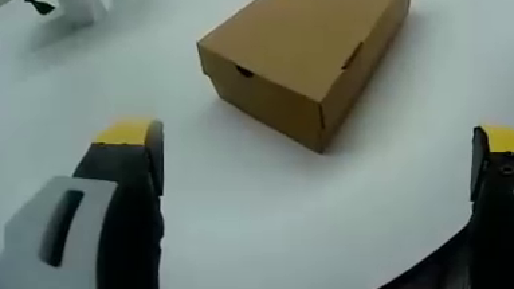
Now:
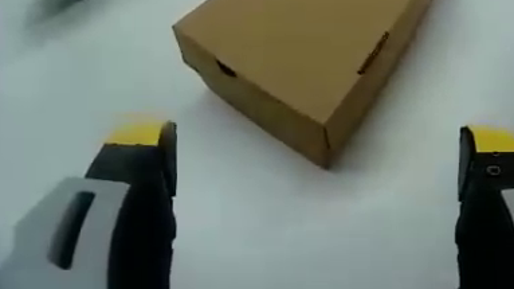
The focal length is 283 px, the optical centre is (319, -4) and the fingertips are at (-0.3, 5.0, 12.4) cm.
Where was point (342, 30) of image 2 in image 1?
[329, 40]
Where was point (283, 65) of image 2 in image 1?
[288, 65]
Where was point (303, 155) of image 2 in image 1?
[300, 143]
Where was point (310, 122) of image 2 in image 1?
[308, 102]
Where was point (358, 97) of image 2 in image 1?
[345, 87]
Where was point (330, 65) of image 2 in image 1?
[319, 63]
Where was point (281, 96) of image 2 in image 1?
[286, 84]
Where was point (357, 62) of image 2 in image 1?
[340, 61]
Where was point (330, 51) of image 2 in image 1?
[321, 55]
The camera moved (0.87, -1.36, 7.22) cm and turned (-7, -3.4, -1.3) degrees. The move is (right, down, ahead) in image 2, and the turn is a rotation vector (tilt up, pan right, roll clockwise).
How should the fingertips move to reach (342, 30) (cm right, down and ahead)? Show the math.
Same point in image 1: (329, 40)
Lens distortion: small
With the camera's turn undone = (329, 40) rotated by (7, 3.4, 1.3) degrees = (345, 6)
Parallax in y = 6 − 30 = -24 px
Pixels from centre = 6 − (-4) = 10 px
Depth = (focal length × move down − pixels from centre × move ahead) ÷ parallax = (283 × (-1.36) − 10 × 7.22) ÷ (-24) = (-384.88 − 72.2) ÷ (-24) = -457.08 ÷ (-24) = 19.0 cm
Right of the camera = (x − centre x) × depth ÷ focal length = (342 − 319) × 19.0 ÷ 283 = 1.5 cm
Down from the camera = (y − centre y) × depth ÷ focal length = (30 − (-4)) × 19.0 ÷ 283 = 2.3 cm
From the fingertips = (right, down, depth) − fingertips = (1.5, 2.3, 19.0) − (-0.3, 5.0, 12.4) = (1.8, -2.7, 6.6) cm
Is that point where the fingertips would close? no
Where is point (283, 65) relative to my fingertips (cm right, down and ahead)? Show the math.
Same point in image 1: (288, 65)
Lens distortion: small
With the camera's turn undone = (288, 65) rotated by (7, 3.4, 1.3) degrees = (304, 29)
Parallax in y = 29 − 65 = -36 px
Pixels from centre = 29 − (-4) = 33 px
Depth = (focal length × move down − pixels from centre × move ahead) ÷ parallax = (283 × (-1.36) − 33 × 7.22) ÷ (-36) = (-384.88 − 238.26) ÷ (-36) = -623.14 ÷ (-36) = 17.3 cm
Right of the camera = (x − centre x) × depth ÷ focal length = (283 − 319) × 17.3 ÷ 283 = -2.2 cm
Down from the camera = (y − centre y) × depth ÷ focal length = (65 − (-4)) × 17.3 ÷ 283 = 4.2 cm
From the fingertips = (right, down, depth) − fingertips = (-2.2, 4.2, 17.3) − (-0.3, 5.0, 12.4) = (-1.9, -0.8, 4.9) cm
Is that point where the fingertips would close? no
